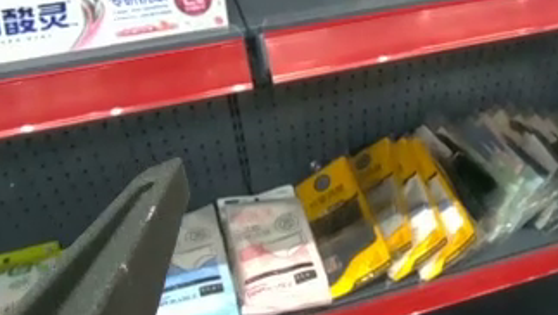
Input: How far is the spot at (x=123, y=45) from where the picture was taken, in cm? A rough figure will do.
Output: 46
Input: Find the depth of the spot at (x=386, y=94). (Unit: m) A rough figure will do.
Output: 0.91
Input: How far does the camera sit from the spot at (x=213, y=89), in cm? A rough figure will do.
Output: 47
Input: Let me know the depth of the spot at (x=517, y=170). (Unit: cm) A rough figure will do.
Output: 84
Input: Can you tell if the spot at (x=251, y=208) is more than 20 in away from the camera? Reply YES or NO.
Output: YES.
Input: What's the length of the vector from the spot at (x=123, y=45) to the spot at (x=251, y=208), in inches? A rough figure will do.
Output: 17
